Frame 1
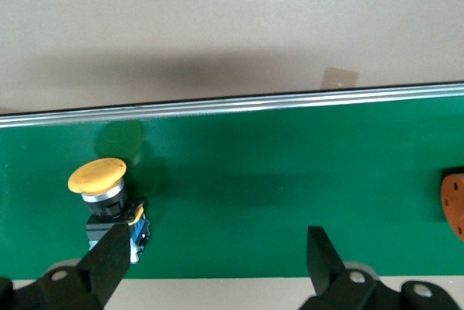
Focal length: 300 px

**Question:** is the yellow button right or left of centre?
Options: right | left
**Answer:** left

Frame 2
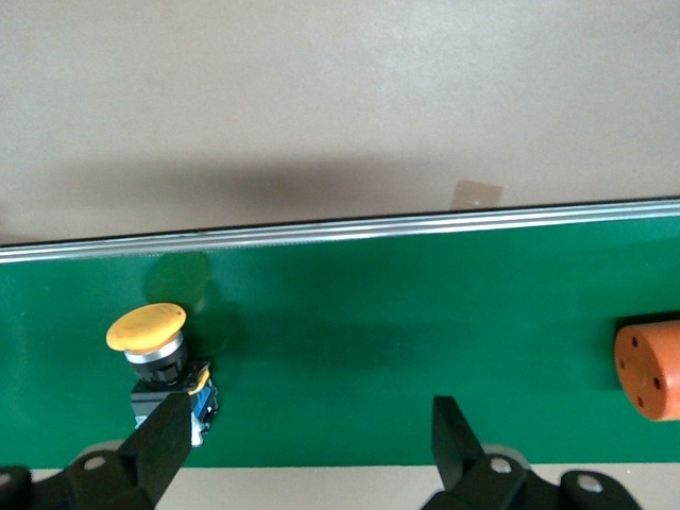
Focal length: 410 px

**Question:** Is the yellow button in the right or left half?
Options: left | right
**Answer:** left

